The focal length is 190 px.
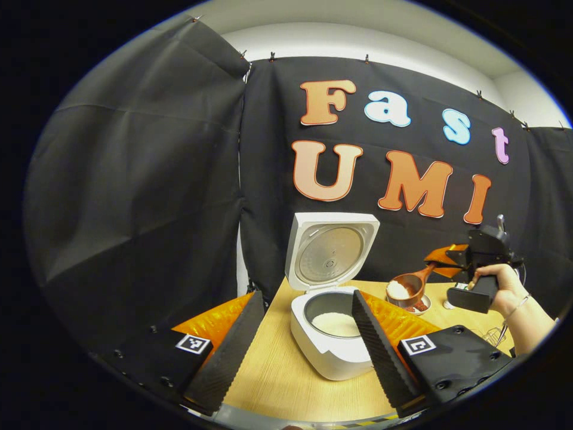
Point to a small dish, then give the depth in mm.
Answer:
(424, 307), 524 mm

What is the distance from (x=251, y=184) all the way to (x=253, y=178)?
33 mm

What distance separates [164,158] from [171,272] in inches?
17.21

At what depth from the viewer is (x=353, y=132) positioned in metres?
0.766

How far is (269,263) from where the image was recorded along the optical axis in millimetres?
1086

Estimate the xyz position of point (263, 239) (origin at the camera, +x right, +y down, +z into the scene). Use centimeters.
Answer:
(-12.9, 15.2, 104.8)

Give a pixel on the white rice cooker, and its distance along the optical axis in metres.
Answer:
(331,352), 0.253 metres

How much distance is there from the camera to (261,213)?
1006mm

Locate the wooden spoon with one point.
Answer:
(410, 286)

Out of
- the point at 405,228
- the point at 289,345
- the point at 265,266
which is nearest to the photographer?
the point at 289,345

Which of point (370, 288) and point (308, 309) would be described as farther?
point (370, 288)

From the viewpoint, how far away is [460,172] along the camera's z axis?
24.99 inches

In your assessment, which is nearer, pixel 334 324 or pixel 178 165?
pixel 334 324

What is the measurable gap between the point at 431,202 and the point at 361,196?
0.366m

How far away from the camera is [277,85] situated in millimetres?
800

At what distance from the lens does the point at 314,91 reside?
0.757 metres

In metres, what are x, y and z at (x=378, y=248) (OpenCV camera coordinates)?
(0.455, 0.191, 0.855)

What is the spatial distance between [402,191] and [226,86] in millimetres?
1012

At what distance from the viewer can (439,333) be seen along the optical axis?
0.053 meters

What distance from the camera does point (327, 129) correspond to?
79.7 centimetres
